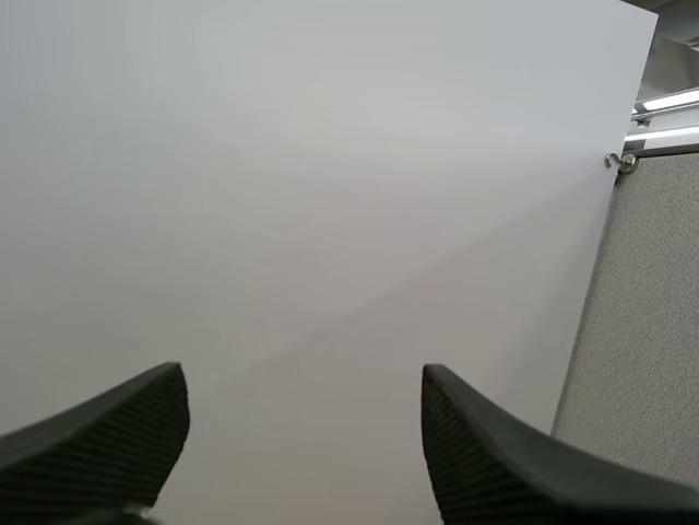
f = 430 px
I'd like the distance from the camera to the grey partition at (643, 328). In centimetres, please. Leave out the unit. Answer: 44.1
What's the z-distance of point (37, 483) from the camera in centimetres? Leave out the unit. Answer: 6.5
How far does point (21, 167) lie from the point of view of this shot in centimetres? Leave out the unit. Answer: 31.5
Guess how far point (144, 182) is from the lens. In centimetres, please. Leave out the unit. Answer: 34.3
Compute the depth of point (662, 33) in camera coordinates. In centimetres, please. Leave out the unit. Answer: 267.7
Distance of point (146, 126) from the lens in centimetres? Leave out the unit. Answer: 33.5
